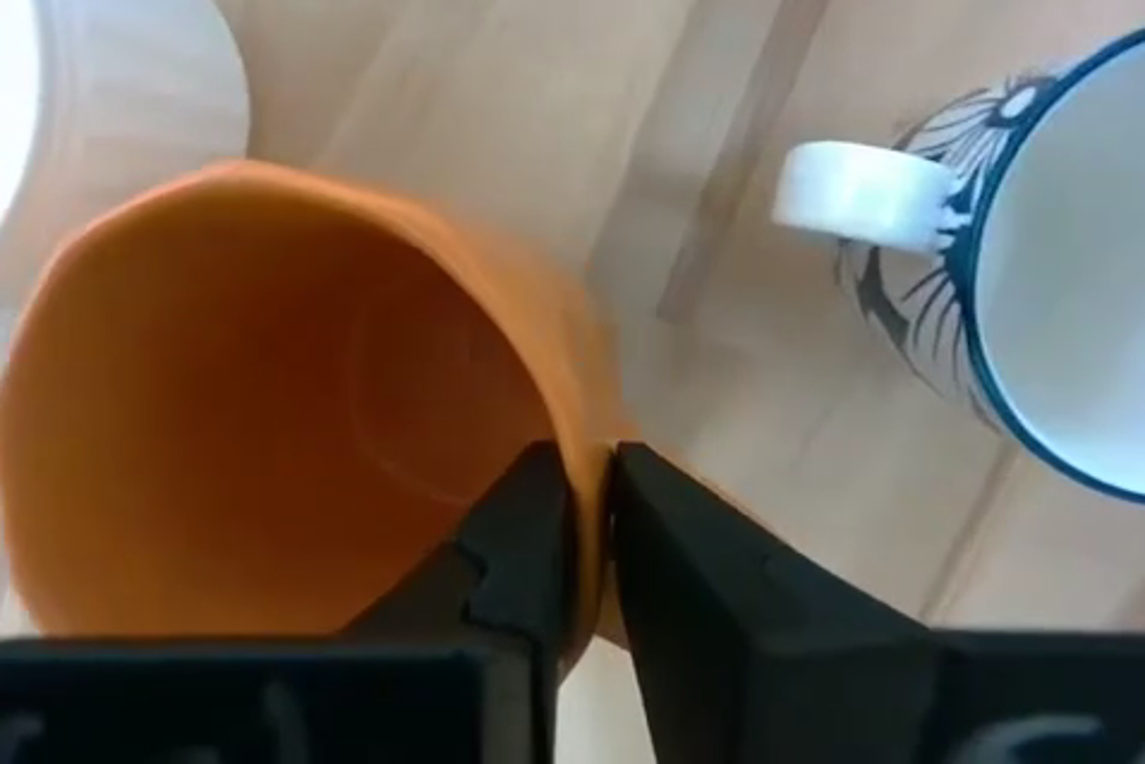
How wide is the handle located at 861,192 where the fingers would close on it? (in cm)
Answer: Approximately 1.6cm
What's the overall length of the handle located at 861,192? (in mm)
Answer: Approximately 30mm
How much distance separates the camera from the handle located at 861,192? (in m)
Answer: Approximately 0.139m
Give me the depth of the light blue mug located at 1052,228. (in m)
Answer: Approximately 0.132m
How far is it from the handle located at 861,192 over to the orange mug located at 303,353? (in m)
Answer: Approximately 0.114m
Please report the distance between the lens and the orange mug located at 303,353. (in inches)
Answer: Approximately 6.5in
